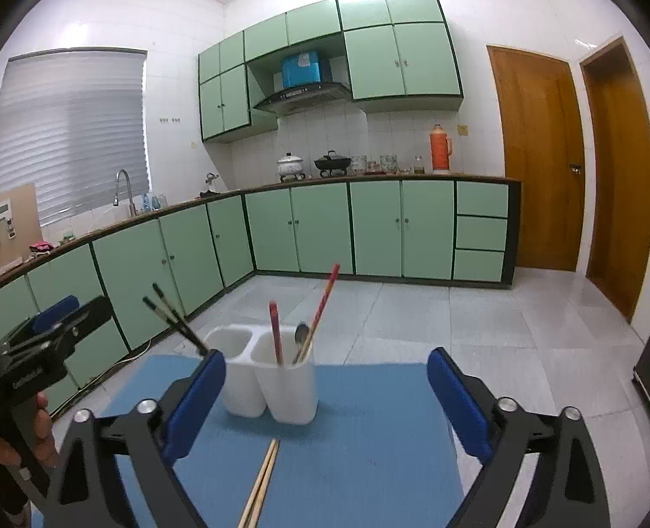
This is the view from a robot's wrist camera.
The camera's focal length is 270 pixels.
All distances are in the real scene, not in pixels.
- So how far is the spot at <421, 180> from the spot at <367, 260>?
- about 0.69 m
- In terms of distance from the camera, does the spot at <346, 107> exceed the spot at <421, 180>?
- yes
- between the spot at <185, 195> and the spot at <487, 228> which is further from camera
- the spot at <185, 195>
